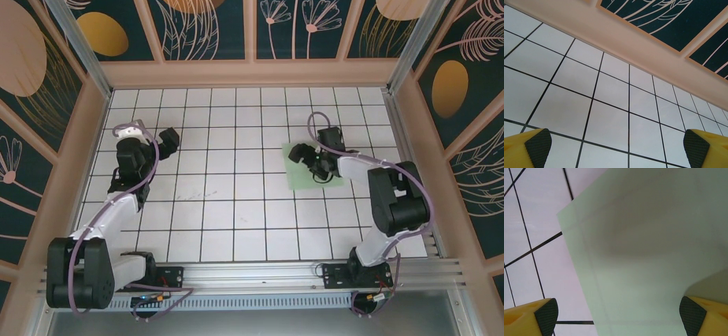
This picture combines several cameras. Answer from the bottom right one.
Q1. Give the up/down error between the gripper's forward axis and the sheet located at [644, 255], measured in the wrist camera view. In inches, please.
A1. 1.0 up

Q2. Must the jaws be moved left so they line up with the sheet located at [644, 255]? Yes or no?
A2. No.

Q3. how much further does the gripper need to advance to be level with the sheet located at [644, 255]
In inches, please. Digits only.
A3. 1.0

